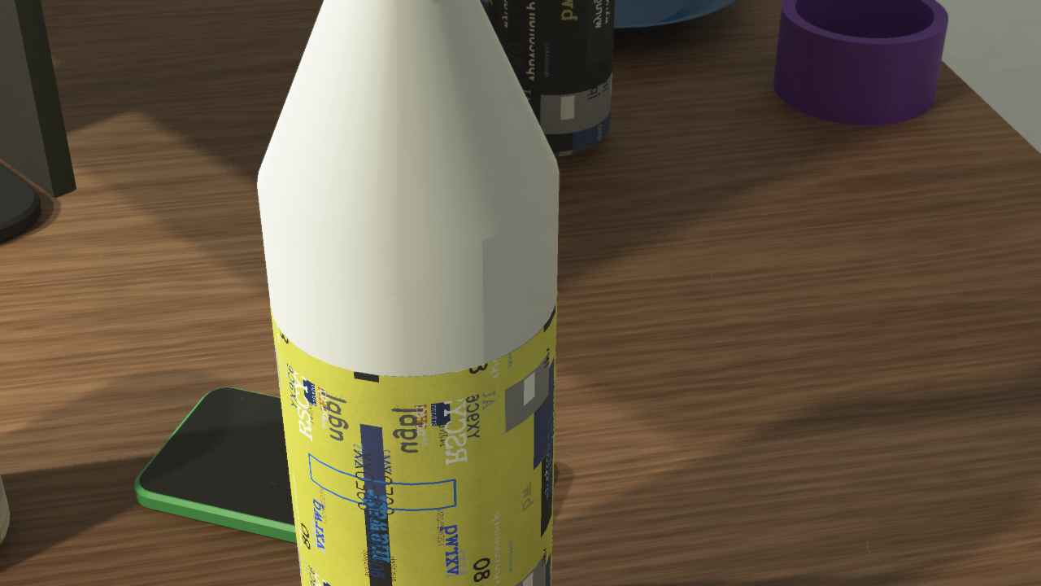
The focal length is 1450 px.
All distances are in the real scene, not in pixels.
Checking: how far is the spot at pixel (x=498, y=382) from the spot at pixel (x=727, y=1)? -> Somewhere around 0.574 metres.
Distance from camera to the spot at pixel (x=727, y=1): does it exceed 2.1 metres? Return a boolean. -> False
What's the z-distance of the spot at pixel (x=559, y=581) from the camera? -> Roughly 0.507 metres from the viewpoint.
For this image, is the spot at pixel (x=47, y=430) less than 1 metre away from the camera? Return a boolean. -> True
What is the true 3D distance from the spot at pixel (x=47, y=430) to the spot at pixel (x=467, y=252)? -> Somewhere around 0.300 metres.
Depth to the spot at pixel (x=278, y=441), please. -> 0.557 metres, roughly.
